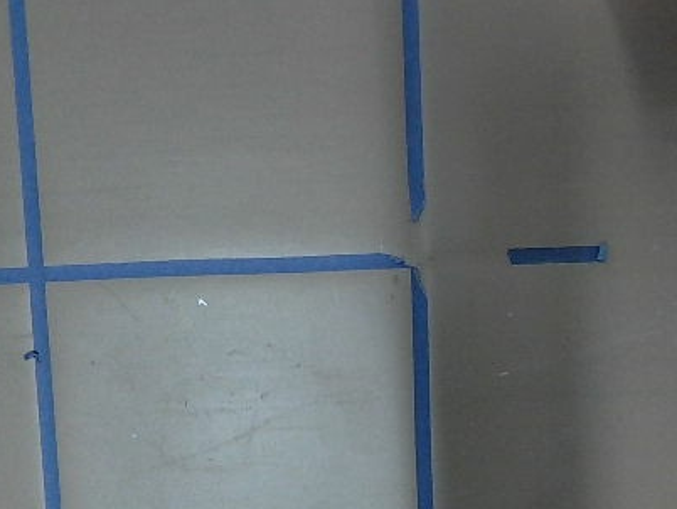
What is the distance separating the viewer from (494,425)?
19.37 inches

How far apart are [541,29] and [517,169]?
0.281 feet

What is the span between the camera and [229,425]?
50.4cm

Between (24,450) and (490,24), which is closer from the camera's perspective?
(490,24)

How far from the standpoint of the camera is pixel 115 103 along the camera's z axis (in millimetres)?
491

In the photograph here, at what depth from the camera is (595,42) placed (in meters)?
0.468

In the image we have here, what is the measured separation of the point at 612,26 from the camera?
46.6 centimetres

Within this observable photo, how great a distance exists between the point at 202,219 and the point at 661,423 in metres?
0.317

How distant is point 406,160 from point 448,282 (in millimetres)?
80

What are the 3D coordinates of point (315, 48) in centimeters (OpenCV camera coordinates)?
(-1.4, -12.6, 48.0)

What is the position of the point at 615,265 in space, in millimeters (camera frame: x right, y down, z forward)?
(173, 7, 478)

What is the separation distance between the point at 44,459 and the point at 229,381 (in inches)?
5.13

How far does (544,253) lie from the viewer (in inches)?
18.92

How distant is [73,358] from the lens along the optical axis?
507 mm

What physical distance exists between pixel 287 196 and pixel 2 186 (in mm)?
177

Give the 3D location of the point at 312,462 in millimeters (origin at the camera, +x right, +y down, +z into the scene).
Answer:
(-17, 133, 503)

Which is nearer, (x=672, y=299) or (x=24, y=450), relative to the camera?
(x=672, y=299)

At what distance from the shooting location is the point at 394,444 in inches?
19.59

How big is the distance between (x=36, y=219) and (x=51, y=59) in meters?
0.099

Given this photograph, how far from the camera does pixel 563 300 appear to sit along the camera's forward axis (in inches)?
18.99
